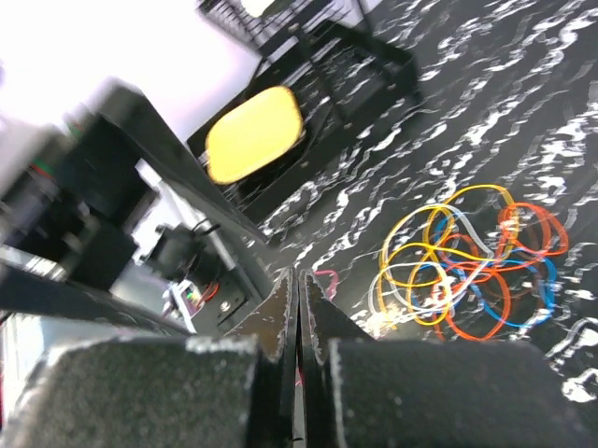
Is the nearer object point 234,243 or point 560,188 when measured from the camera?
point 560,188

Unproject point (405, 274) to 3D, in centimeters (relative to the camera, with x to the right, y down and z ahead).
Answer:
(14.5, 6.6, 51.3)

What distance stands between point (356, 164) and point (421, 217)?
0.503ft

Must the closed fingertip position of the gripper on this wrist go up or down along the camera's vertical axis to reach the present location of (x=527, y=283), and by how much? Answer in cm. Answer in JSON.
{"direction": "down", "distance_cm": 4.8}

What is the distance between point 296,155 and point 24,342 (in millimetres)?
745

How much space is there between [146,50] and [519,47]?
641 millimetres

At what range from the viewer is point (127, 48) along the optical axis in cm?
64.5

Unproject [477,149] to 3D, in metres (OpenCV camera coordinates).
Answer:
(0.262, -0.117, 0.543)

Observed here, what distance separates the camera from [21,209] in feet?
0.577

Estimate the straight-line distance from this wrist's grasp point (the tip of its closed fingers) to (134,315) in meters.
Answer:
0.114

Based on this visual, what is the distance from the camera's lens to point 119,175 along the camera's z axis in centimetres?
21.0

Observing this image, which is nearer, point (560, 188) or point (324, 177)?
point (560, 188)

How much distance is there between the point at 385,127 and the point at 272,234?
0.891 ft

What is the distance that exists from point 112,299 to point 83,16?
0.596m

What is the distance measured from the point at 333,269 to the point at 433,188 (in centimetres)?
19.4

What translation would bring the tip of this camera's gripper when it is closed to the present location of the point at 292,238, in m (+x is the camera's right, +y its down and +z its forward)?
(-0.015, -0.002, 0.473)

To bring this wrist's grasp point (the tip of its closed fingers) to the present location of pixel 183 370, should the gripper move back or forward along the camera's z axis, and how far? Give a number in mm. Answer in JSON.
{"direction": "back", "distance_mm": 115}

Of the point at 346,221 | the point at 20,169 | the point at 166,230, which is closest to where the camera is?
the point at 20,169

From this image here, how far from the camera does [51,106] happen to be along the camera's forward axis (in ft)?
2.116

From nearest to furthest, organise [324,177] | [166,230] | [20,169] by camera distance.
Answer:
[20,169], [166,230], [324,177]

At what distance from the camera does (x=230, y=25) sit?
668 mm

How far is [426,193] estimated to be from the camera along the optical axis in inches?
21.64

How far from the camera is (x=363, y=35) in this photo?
687 mm

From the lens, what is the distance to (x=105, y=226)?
0.719 feet

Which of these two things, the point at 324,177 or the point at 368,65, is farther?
the point at 368,65

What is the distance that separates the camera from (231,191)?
72.4 centimetres

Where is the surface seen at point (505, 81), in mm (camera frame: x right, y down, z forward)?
(320, -230, 570)
